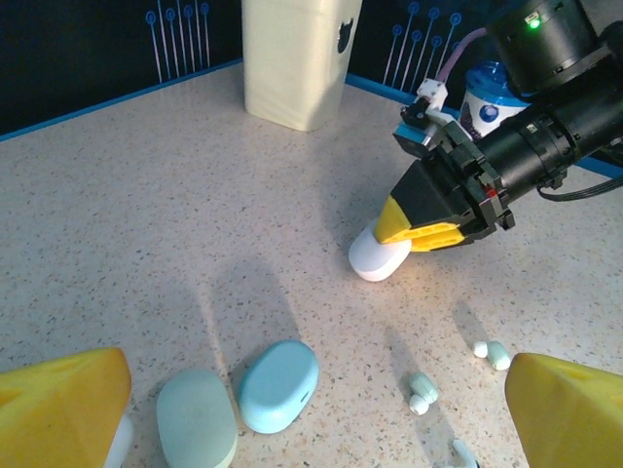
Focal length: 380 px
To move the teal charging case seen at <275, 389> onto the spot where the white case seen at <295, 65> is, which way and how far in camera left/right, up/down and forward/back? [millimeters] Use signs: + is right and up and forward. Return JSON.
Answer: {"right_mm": 1, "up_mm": 302, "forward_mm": 244}
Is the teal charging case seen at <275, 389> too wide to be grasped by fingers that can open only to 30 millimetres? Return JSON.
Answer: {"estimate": true}
